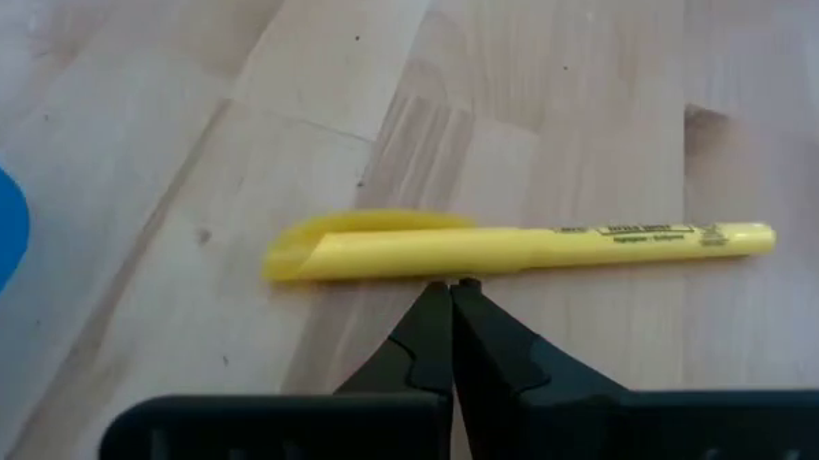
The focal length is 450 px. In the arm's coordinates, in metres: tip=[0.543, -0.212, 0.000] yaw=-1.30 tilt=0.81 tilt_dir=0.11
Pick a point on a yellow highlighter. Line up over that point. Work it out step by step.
Yellow highlighter: pixel (508, 248)
Going straight down, the gripper lands at: (442, 296)
Error right in the picture ≈ 0.014 m
Error up in the picture ≈ 0.011 m
Picture right, in the arm's axes = (cos(yaw), sin(yaw)) = (cos(-1.30), sin(-1.30)) = (0.267, -0.964)
Picture up, in the arm's axes = (-sin(yaw), cos(yaw)) = (0.964, 0.267)
Move = error right × picture right + error up × picture up = 0.014 × (0.267, -0.964) + 0.011 × (0.964, 0.267) = (0.014, -0.011) m
New position = tip + move = (0.543, -0.212) + (0.014, -0.011) = (0.557, -0.223) m
Distance to move = √(0.014² + (-0.011)²) = 0.018 m
Already lined up (within 0.02 m)? 0.018 < 0.02, so yes
